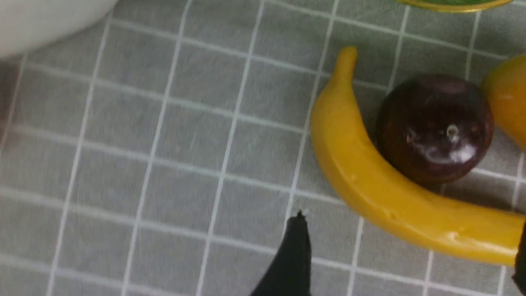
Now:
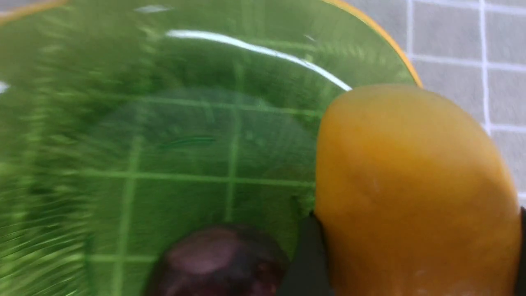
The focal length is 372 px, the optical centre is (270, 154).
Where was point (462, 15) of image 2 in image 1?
out of view
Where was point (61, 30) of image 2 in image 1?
out of view
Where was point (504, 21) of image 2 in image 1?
out of view
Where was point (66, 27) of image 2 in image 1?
out of view
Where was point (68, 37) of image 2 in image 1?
out of view
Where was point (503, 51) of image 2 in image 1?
out of view
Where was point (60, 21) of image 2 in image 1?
out of view
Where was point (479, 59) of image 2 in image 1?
out of view
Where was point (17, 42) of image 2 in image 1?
out of view
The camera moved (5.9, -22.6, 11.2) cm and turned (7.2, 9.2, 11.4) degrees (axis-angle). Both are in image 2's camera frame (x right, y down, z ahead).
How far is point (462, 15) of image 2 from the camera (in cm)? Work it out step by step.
Match in image 1: out of view, so can't triangulate
Depth by eye ≈ 20.9 cm
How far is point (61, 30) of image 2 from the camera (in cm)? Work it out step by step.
Match in image 1: out of view, so can't triangulate
Depth by eye ≈ 15.3 cm
